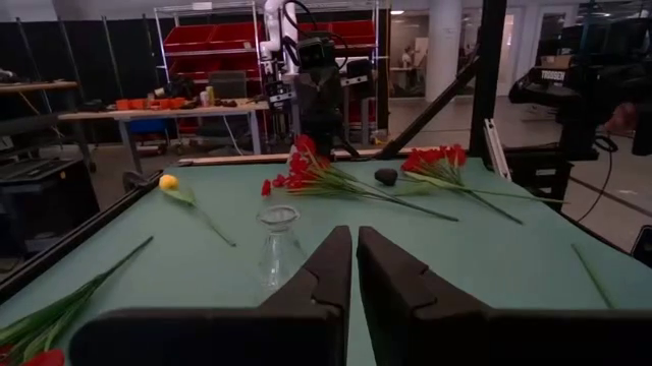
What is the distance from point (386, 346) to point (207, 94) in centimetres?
348.8

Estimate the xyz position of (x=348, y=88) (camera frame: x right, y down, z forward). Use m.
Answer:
(0.036, -0.168, 0.570)

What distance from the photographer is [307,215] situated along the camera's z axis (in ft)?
1.808

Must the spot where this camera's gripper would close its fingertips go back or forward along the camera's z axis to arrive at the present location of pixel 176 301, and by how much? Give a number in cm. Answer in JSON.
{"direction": "forward", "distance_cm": 25.1}

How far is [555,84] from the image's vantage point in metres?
0.795

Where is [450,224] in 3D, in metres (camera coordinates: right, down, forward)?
(0.186, 0.058, 0.500)

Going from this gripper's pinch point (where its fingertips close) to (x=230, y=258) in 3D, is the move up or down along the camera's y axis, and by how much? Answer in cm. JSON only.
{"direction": "down", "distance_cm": 7.8}

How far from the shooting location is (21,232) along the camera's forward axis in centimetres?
223.0

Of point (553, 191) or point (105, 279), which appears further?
point (553, 191)

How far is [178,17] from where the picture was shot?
4.432 metres

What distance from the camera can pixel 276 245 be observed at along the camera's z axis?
0.321 metres

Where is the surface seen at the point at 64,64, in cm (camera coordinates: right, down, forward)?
(-350.0, -161.7, 433.4)

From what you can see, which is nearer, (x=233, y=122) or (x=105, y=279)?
(x=105, y=279)

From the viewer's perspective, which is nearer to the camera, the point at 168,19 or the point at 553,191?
the point at 553,191

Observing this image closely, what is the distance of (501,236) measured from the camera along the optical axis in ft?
1.514

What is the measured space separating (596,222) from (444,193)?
2368 millimetres

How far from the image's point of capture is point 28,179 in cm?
213.2

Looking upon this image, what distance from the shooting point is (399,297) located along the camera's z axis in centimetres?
6.6

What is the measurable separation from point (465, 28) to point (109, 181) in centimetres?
502.7

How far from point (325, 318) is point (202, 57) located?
4997 millimetres

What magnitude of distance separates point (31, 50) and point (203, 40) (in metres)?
2.174

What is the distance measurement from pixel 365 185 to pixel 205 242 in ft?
1.054

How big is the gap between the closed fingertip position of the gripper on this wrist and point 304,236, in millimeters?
382

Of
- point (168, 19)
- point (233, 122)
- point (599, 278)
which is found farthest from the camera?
point (168, 19)

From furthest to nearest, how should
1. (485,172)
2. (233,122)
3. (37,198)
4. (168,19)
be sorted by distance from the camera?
1. (168,19)
2. (233,122)
3. (37,198)
4. (485,172)

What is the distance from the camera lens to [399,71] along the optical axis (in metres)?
5.090

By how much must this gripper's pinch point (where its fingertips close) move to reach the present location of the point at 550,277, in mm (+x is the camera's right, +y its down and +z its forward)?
(244, 85, 263)
